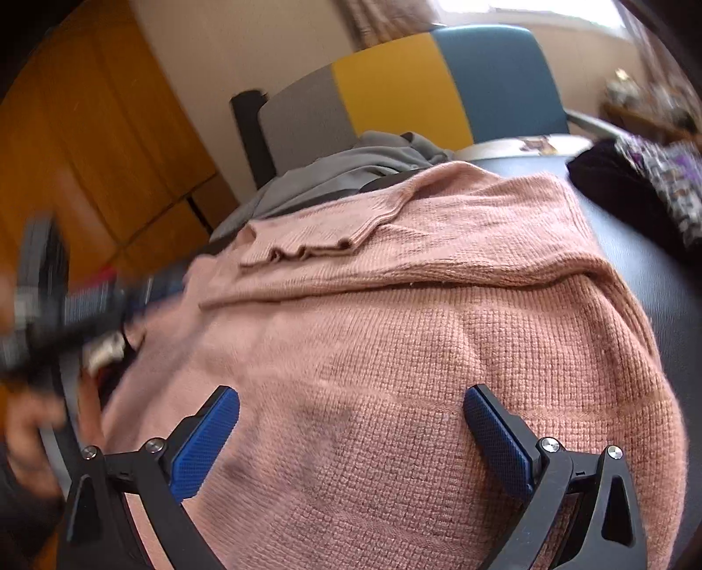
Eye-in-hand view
- Which one's nearer, point column 564, row 264 or point column 323, row 255?
- Point column 564, row 264
- Which one's nearer, point column 298, row 122 or point column 310, row 440?
- Point column 310, row 440
- Which one's nearer, point column 415, row 127 or point column 412, row 179?
- Point column 412, row 179
